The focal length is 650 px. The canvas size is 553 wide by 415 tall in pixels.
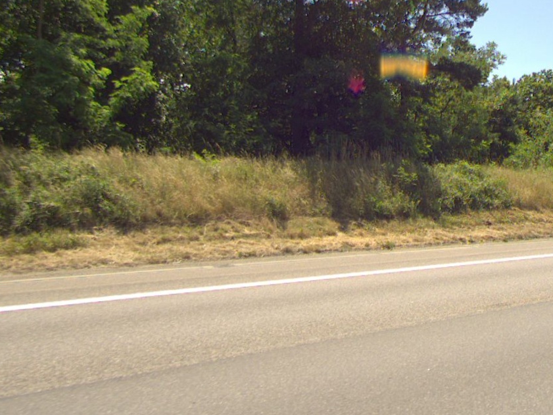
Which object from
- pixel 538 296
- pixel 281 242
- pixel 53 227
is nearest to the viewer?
pixel 538 296

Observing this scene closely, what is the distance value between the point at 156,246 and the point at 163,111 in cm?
1605

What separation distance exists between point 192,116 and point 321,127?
5.49 metres

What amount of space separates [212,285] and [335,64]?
1467cm

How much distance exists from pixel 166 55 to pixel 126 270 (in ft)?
46.8

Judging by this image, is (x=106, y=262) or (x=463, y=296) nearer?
(x=463, y=296)

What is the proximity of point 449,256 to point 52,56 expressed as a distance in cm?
1272

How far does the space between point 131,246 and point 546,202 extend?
17.3 metres

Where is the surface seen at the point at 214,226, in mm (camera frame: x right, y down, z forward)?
(-1502, 457, 16483)

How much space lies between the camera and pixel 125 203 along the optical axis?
15719 millimetres

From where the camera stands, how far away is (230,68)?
2648 centimetres

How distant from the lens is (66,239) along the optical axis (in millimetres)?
14176

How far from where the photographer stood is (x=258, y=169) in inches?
756

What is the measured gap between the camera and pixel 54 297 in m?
9.37

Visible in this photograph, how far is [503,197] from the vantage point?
77.0ft

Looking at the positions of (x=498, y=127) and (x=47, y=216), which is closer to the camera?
(x=47, y=216)

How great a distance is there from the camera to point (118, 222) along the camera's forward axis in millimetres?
15539

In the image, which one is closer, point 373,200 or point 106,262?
point 106,262

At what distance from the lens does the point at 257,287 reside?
10176 mm

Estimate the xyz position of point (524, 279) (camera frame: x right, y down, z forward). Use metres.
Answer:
(4.18, 1.17, 10.62)

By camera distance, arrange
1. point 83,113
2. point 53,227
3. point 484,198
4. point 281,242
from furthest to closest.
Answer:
point 484,198
point 83,113
point 281,242
point 53,227

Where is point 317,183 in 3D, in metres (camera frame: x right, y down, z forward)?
(1.29, -0.72, 19.78)

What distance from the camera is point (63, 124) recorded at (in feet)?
81.2
